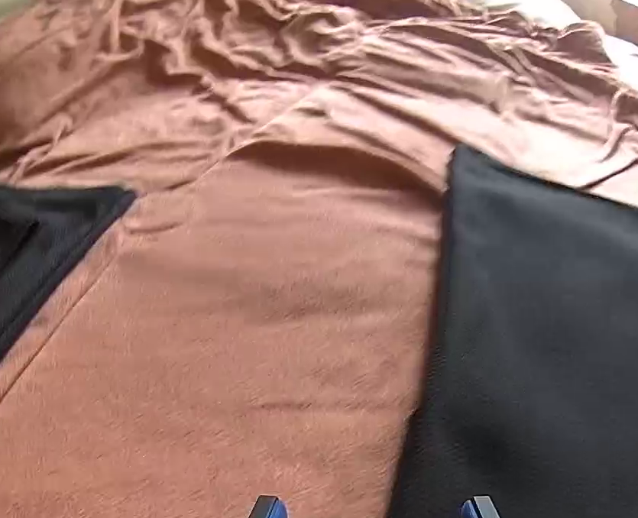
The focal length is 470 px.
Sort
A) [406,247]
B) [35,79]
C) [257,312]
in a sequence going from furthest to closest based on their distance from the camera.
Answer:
[35,79]
[406,247]
[257,312]

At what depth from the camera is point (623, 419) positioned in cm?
16.6

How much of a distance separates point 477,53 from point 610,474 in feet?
1.965

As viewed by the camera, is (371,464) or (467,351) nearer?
(371,464)

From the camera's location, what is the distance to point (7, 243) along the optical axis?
26.2 centimetres

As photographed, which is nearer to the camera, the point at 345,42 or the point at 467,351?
the point at 467,351

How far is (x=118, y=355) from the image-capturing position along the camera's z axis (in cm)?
19.9

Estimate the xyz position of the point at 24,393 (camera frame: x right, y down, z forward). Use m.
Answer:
(-0.138, 0.051, 0.180)

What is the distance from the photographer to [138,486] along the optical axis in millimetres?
149

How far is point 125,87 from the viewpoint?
0.471 m

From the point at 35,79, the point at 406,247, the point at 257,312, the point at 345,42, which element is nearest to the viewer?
the point at 257,312

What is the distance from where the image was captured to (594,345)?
0.649 ft

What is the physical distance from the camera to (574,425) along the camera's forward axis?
6.38 inches

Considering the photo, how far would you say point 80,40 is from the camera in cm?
45.1

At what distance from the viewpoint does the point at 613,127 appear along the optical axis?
19.72 inches

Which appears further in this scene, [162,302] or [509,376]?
[162,302]

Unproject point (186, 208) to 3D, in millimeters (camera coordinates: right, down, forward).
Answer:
(-85, -36, 295)

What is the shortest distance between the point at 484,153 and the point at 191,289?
0.839ft

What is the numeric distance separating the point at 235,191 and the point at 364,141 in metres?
0.126

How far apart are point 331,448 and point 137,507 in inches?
3.03

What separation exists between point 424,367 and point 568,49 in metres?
0.774

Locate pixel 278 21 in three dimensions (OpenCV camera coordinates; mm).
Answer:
(-65, -348, 617)

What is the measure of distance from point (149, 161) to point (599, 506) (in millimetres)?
365
